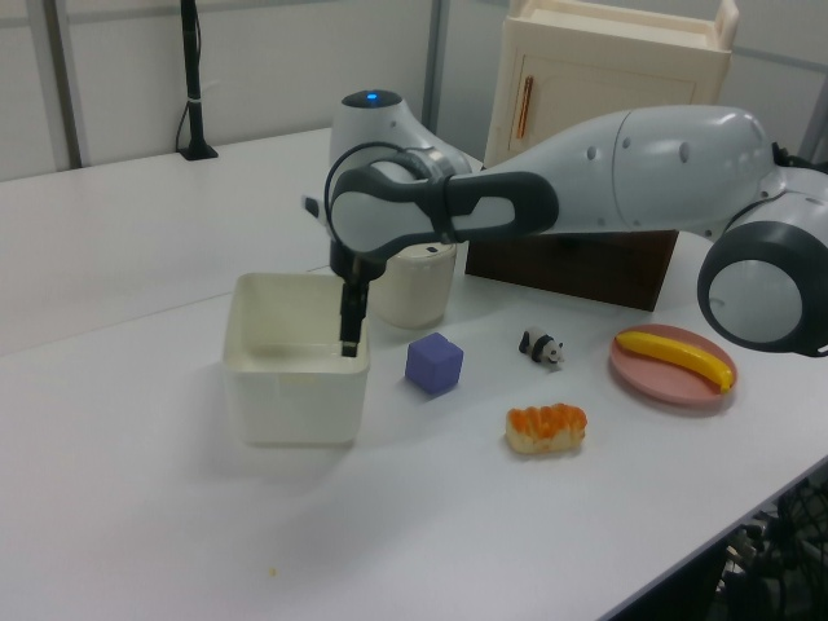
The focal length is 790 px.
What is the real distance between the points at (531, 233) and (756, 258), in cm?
20.3
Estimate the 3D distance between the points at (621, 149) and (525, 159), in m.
0.086
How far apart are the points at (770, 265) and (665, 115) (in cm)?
16.6
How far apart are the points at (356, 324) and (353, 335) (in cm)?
2.1
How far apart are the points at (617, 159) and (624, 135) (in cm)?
2.2
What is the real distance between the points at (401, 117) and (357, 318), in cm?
26.1
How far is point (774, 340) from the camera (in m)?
0.597
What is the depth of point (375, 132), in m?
0.865
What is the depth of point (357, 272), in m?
0.985
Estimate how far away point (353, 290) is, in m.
1.002
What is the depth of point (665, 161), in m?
0.649
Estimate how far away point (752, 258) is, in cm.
58.6
